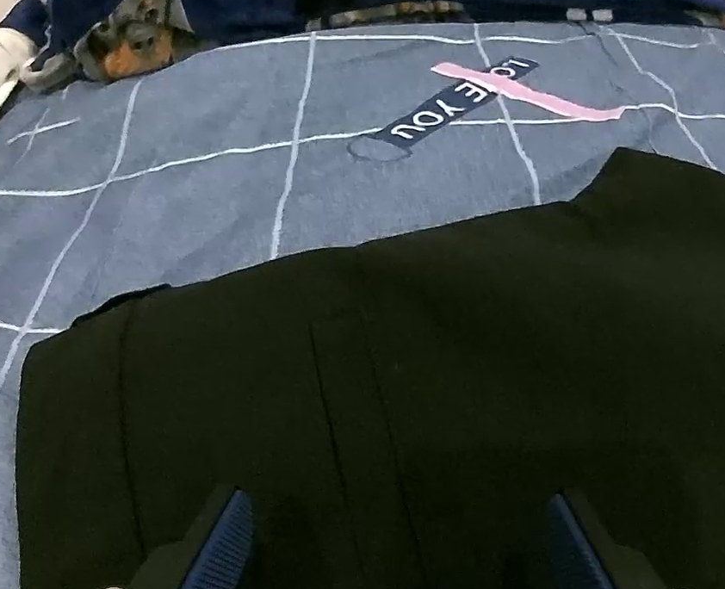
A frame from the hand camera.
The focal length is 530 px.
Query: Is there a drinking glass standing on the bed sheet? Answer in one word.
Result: No
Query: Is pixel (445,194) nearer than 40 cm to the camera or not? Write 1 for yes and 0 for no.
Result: 1
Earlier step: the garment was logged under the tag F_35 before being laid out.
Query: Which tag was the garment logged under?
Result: Tag F_35
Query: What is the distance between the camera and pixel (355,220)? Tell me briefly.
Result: Along the camera's viewing axis, pixel (355,220) is 25.0 cm out.
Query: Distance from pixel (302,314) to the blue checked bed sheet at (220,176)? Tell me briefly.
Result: The distance of the blue checked bed sheet at (220,176) from pixel (302,314) is about 15.0 cm.
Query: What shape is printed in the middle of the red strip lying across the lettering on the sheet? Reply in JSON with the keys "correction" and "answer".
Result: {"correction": "The strip is pink, not red", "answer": "No shape is visible on it; it looks plain"}
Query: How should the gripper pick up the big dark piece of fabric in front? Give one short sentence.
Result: Pinch it gently at an edge and lift slowly so it doesn't bunch up or drag the sheet.
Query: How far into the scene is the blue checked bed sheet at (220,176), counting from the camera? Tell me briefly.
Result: The camera is separated from the blue checked bed sheet at (220,176) by 28.8 cm.
